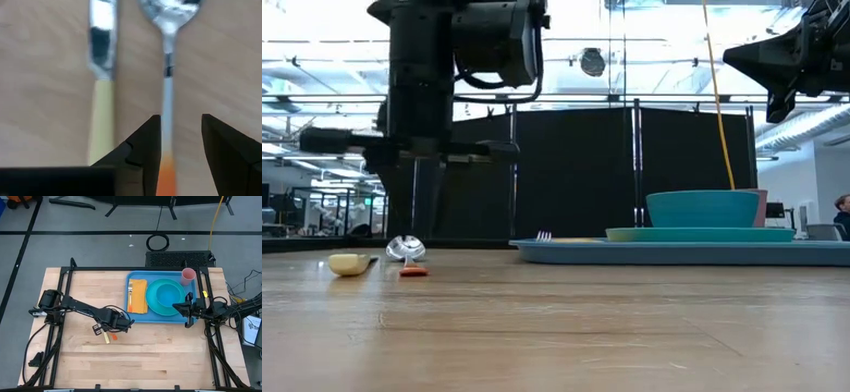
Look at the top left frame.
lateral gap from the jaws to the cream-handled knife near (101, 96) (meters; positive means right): -0.048
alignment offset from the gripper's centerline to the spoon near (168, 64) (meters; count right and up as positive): (-0.005, +0.023)
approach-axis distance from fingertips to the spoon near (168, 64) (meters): 0.032
